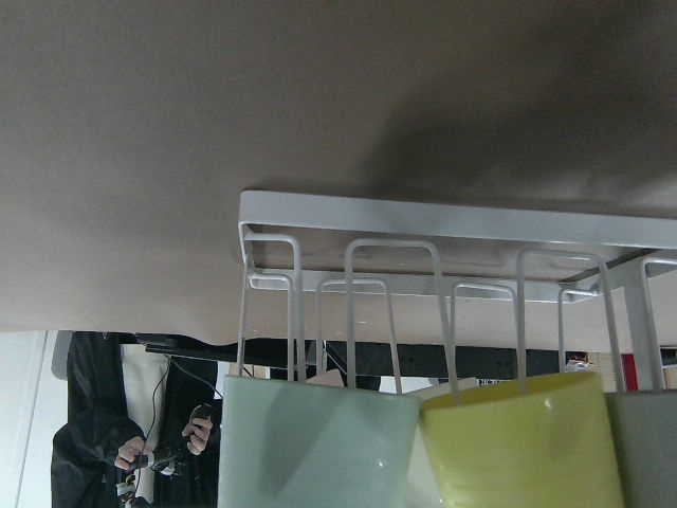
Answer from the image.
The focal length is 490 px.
What depth does the camera see point x=613, y=35 at?
11.6 cm.
What depth does the camera see point x=451, y=227 at?
21.1 cm.
What depth does the camera see point x=277, y=256 at?
29.9 cm.
